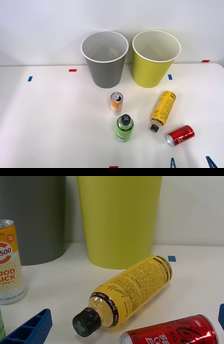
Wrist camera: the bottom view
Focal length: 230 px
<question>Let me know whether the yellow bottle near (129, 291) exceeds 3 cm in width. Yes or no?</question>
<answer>yes</answer>
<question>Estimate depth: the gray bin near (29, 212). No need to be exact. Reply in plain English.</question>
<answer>Maybe 48 cm.</answer>
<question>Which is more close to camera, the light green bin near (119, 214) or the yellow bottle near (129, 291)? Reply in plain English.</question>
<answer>Closer: the yellow bottle</answer>
